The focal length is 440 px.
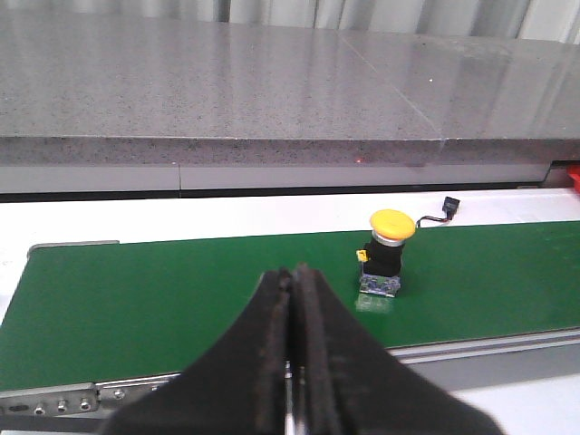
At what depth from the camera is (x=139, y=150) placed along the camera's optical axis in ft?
1.871

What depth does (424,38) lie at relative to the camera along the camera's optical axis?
1.183 metres

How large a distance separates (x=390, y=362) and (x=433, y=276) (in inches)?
15.05

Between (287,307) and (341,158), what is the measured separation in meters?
0.539

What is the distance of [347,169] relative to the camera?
661 mm

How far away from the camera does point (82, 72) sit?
2.370ft

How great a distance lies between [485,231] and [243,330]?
0.476 meters

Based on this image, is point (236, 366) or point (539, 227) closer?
point (236, 366)

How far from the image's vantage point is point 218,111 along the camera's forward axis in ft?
2.137

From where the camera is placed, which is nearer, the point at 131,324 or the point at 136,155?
the point at 131,324

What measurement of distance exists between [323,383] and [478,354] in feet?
1.201

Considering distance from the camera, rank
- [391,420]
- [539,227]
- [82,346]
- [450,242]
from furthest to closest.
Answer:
[539,227], [450,242], [82,346], [391,420]

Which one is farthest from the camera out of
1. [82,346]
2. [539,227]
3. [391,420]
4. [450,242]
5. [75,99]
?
[75,99]

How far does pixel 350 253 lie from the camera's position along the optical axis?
448 mm

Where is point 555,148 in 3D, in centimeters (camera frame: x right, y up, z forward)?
(40.9, 7.6, 69.1)

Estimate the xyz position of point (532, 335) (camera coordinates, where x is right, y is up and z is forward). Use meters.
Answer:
(0.208, -0.119, 0.385)

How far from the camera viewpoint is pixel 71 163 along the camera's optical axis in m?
0.566

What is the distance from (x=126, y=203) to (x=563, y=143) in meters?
0.651

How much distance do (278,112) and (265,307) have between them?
595 mm

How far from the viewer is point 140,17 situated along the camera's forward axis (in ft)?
3.467

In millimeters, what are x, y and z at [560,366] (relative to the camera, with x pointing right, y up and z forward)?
(268, -168, 444)

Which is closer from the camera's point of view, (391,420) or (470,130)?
(391,420)

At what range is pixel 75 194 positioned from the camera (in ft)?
1.977
